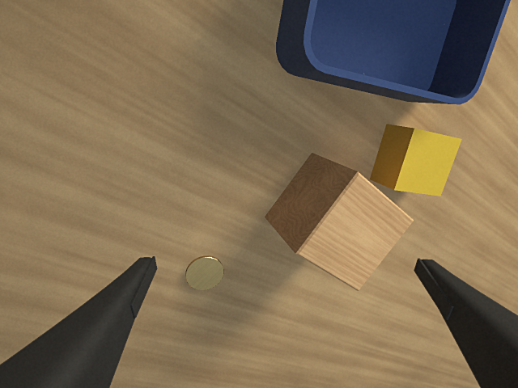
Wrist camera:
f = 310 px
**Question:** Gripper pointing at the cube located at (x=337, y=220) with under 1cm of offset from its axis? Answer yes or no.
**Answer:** no

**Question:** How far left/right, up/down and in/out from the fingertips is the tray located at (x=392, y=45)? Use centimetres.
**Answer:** right by 6.2cm / up by 6.8cm / forward by 9.6cm

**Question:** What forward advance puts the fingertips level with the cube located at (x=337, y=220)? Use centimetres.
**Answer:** about 2.8cm

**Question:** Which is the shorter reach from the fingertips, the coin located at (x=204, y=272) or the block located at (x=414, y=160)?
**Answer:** the coin

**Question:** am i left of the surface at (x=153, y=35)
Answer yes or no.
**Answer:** no

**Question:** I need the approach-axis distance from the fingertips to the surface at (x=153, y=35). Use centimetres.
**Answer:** about 6.2cm

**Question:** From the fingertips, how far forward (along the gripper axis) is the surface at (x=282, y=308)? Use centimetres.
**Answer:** about 5.6cm

